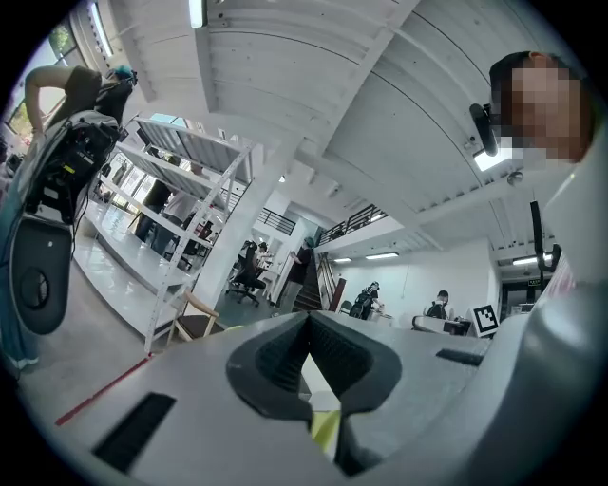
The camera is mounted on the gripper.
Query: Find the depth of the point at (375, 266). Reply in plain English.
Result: I'd estimate 4.50 m.
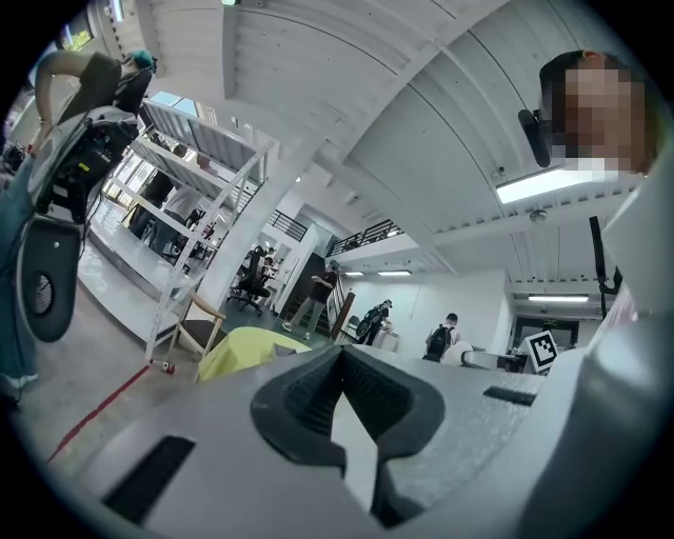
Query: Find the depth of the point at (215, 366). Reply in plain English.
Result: I'd estimate 0.49 m.
